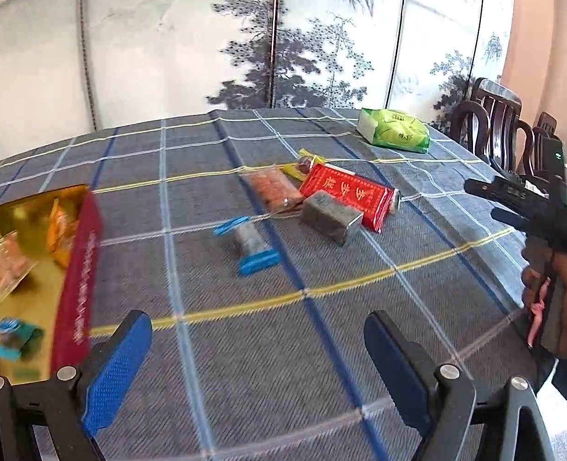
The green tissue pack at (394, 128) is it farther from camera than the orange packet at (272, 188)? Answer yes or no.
yes
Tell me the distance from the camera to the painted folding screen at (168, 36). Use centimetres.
54 centimeters
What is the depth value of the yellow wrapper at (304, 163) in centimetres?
38 centimeters
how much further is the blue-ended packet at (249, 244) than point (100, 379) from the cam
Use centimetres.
20 centimeters
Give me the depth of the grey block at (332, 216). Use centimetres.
29 centimeters
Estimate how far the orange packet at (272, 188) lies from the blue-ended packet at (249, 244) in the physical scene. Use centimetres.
10 centimeters
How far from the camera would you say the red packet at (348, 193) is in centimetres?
33 centimeters
